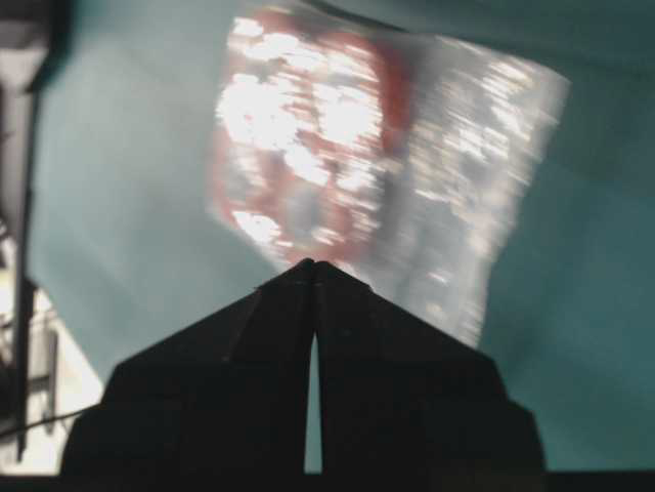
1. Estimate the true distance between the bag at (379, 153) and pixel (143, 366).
9 inches
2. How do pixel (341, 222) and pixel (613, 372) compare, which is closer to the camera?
pixel (613, 372)
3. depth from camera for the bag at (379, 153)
12 inches
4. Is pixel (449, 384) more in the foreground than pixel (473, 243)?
yes
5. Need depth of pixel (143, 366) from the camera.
3 inches
